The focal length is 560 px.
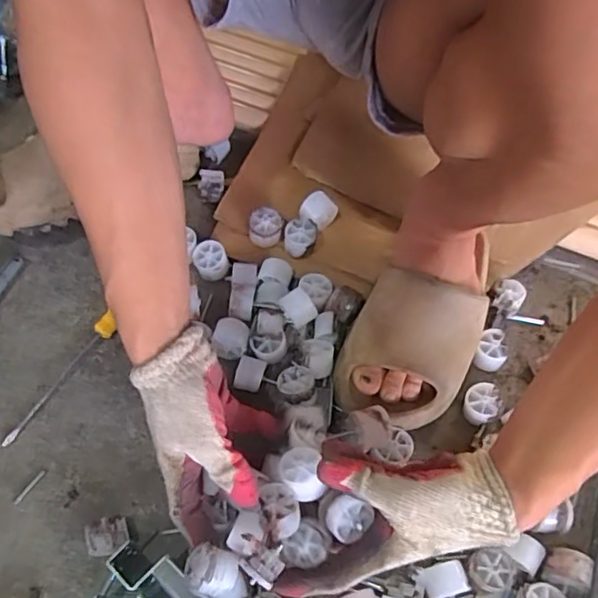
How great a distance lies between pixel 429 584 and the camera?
16.63 inches

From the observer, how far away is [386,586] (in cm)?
41.7

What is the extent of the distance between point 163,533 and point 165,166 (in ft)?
0.95

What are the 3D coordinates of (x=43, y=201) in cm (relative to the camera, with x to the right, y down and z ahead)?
(-25.8, -9.2, 56.4)

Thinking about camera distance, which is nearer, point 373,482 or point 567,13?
point 567,13

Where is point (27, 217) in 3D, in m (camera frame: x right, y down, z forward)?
(-0.274, -0.077, 0.560)

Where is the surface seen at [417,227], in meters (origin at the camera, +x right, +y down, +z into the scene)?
(0.105, -0.057, 0.546)

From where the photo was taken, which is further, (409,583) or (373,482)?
(409,583)

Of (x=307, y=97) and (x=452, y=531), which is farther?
(x=307, y=97)

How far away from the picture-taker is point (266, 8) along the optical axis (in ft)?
1.75

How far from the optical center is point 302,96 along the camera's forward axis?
28.62 inches

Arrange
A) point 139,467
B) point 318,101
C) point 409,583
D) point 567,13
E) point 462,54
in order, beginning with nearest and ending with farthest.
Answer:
point 567,13 < point 462,54 < point 409,583 < point 139,467 < point 318,101

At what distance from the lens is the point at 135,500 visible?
45.6 centimetres

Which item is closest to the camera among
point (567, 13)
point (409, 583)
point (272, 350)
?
point (567, 13)

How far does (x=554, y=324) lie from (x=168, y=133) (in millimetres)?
434

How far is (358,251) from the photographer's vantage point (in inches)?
25.22

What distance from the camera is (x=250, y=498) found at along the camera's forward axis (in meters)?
0.38

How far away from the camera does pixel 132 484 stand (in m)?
0.46

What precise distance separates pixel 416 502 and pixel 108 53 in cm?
34.2

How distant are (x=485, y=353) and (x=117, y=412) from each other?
1.177ft

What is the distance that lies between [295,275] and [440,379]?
0.20 meters

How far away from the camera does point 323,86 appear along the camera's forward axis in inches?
28.90

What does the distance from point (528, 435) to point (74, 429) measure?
0.38 meters
